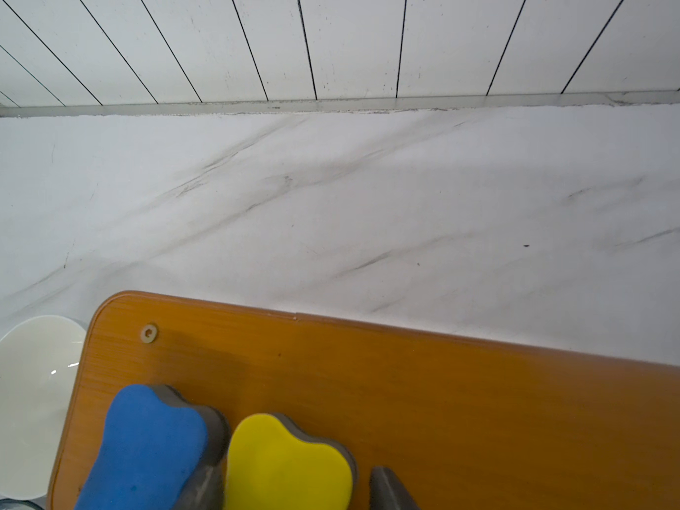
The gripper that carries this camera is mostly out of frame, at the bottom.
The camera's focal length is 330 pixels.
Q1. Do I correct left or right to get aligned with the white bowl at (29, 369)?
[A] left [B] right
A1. [A] left

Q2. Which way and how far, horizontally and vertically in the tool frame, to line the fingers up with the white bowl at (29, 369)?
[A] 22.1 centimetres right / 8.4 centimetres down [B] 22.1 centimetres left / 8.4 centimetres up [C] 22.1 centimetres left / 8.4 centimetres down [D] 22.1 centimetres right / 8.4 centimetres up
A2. [C] 22.1 centimetres left / 8.4 centimetres down

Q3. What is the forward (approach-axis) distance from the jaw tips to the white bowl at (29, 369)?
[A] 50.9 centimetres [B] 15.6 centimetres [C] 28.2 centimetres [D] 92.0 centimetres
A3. [B] 15.6 centimetres

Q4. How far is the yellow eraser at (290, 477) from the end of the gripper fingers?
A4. 0.6 centimetres

